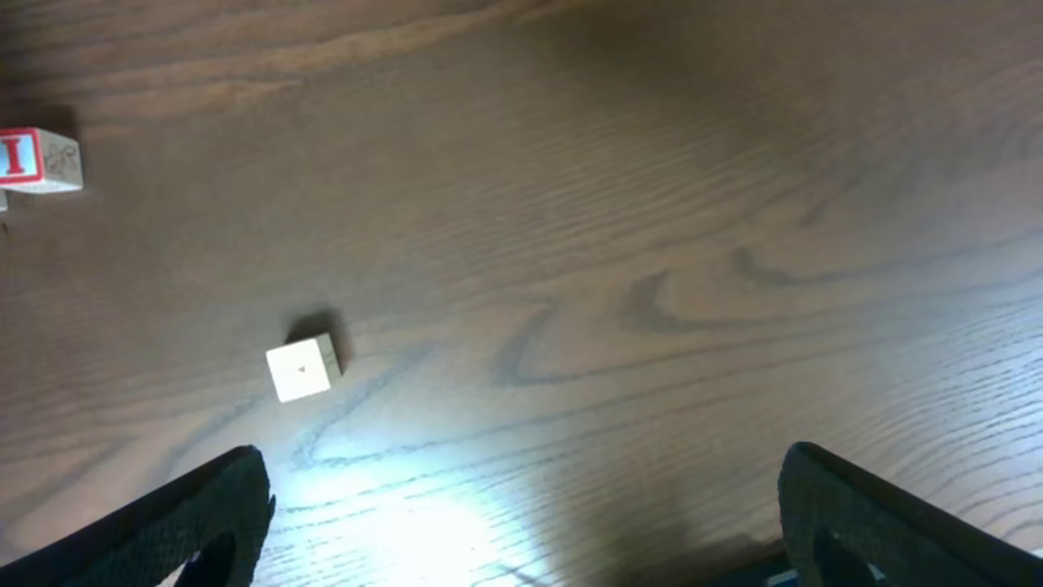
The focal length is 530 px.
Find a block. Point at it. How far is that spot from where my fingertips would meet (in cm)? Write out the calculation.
Where the fingertips would meet: at (515, 485), depth: about 9.5 cm
Block: at (302, 361), depth: about 30.2 cm
Ahead = object depth - fingertip depth = 30.2 - 9.5 = 20.7 cm
Right of the fingertips: about -12.2 cm
Down from the fingertips: about 0.5 cm
Distance = sqrt(ahead^2 + right^2 + down^2) = sqrt(20.7^2 + (-12.2)^2 + 0.5^2) = 24.0 cm
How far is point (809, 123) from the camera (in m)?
0.349
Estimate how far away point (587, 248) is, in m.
0.342
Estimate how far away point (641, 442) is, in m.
0.348
